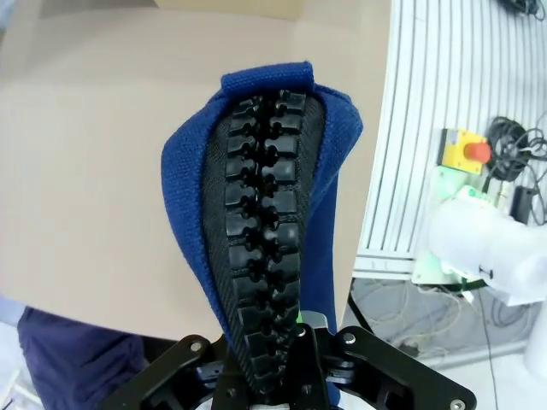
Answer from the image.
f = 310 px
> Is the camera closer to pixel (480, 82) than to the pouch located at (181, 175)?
No
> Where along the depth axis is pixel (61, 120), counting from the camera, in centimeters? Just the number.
33.8
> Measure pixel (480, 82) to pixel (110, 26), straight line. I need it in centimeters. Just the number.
68.7
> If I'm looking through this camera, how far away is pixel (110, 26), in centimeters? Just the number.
32.2
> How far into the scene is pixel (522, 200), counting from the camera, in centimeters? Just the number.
53.8
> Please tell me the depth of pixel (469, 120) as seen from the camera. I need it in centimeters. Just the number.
53.0
